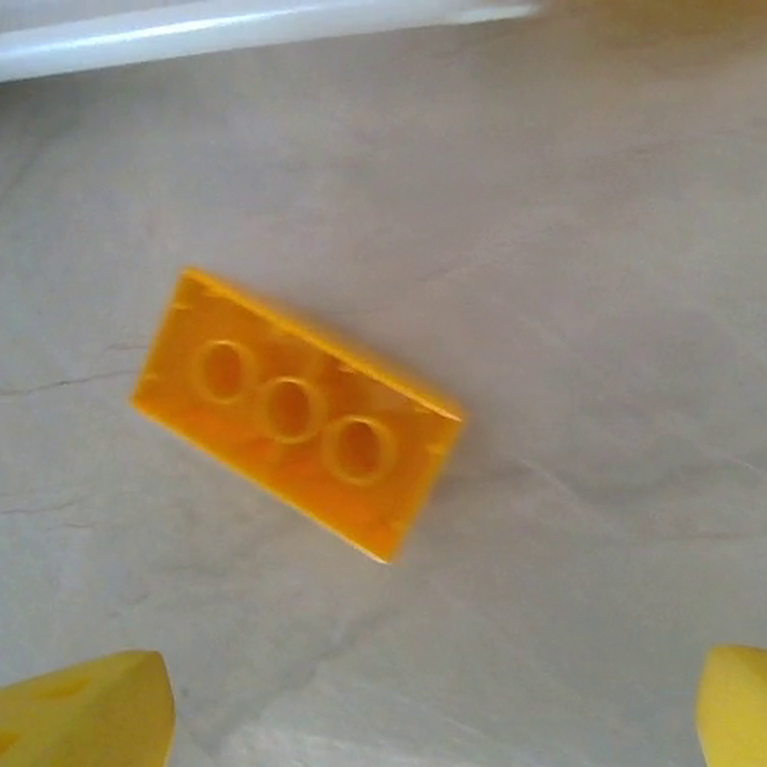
sideways offset of the orange lego at [342, 435] from fingertips ... 1.7 cm to the left
forward gap from the gripper tips along the gripper's pointing direction to the orange lego at [342, 435] ... 5.1 cm
wrist-cam vertical offset from the gripper's centerline to the orange lego at [342, 435] ... 1.2 cm up
